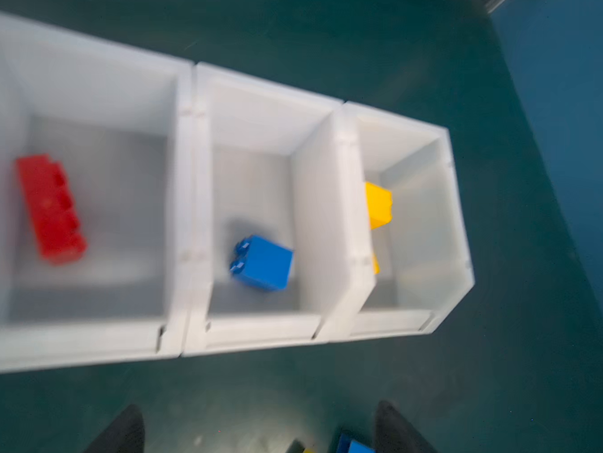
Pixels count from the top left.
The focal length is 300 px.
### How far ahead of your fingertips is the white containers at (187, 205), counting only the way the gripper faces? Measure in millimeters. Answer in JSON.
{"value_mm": 102}

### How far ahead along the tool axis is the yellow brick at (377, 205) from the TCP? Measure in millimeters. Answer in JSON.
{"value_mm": 207}

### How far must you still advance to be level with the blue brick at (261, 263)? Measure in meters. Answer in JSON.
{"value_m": 0.133}

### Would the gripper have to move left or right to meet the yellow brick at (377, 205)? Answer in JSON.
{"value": "right"}

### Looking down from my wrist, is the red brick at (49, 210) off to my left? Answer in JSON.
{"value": true}

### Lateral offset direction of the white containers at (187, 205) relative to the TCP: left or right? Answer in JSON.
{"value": "left"}

